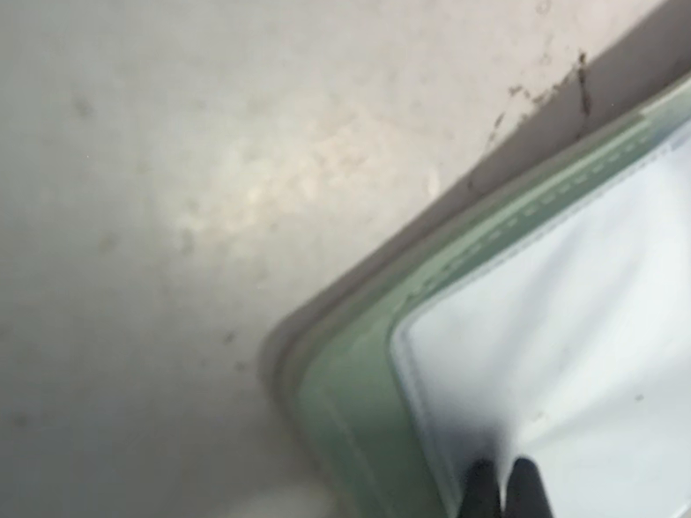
Q1. I'd like the distance from the camera to pixel 394,210.
[1] 92 mm [2] 32 mm [3] 64 mm [4] 45 mm
A1. 3

Q2. How far back from the lens is pixel 646,4?
[1] 119 mm [2] 72 mm [3] 196 mm [4] 44 mm
A2. 2

Q3. How far away from the viewer does pixel 679,42 sit?
[1] 125 mm [2] 81 mm
A3. 2

Q4. distance from pixel 419,464 to pixel 679,42?
[1] 70 mm [2] 134 mm
A4. 1

Q5. How far is pixel 466,375 from pixel 465,164?
[1] 28 mm [2] 14 mm
A5. 1

